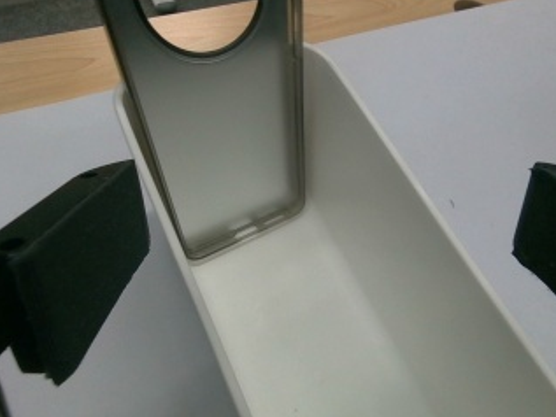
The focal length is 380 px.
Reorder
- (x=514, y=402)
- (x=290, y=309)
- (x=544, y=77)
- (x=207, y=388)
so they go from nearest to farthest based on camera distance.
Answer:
1. (x=514, y=402)
2. (x=207, y=388)
3. (x=290, y=309)
4. (x=544, y=77)

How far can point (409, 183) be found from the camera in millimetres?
149

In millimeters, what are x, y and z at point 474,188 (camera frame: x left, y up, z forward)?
(-144, 15, 268)

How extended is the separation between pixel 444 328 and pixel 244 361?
100 mm

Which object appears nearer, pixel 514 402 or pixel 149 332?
pixel 514 402

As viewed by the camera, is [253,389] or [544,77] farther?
[544,77]

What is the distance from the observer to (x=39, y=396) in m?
0.183

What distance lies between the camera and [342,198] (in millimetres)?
204

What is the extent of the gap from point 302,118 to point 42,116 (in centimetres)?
17.9

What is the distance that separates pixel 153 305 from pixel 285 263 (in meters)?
0.075

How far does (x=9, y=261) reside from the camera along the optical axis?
57 mm

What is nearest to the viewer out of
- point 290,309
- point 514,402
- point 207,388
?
point 514,402

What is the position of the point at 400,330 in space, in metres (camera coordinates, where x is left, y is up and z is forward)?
(-0.066, -0.065, 0.198)

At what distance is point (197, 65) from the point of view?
6.36 inches

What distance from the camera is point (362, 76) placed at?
31.3 cm

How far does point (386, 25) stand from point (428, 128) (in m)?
0.159

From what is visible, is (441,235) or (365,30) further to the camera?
(365,30)

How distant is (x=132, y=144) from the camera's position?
0.468 feet

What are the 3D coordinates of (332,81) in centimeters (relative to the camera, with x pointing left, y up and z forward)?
(-2.6, 6.0, 17.8)

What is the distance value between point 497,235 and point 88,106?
29.4 centimetres

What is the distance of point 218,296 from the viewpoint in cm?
21.2

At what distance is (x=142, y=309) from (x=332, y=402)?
110 mm

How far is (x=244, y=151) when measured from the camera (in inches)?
7.85
